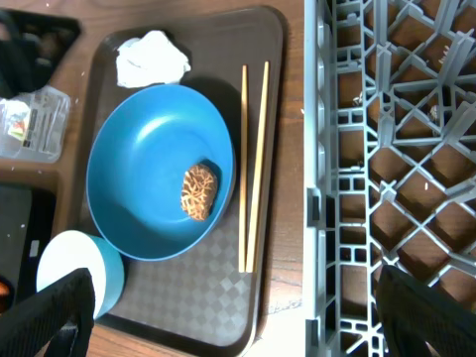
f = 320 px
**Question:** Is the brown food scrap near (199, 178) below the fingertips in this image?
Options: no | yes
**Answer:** no

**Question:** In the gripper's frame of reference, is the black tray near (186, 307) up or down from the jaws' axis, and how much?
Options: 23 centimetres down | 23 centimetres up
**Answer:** 23 centimetres down

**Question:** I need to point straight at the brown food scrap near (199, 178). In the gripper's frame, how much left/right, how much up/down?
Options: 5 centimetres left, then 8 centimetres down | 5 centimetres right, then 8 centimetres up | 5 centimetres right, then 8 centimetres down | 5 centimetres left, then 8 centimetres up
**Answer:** 5 centimetres left, then 8 centimetres down

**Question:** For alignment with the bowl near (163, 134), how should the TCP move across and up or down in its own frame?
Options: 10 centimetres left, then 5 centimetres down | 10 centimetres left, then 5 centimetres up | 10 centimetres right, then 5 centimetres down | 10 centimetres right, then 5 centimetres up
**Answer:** 10 centimetres left, then 5 centimetres down

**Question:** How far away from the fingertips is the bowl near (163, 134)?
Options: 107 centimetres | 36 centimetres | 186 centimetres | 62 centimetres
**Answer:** 36 centimetres

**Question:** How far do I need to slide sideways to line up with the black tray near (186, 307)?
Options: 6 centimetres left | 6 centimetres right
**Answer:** 6 centimetres left

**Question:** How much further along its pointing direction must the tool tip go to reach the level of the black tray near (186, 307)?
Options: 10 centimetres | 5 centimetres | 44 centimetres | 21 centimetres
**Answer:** 21 centimetres

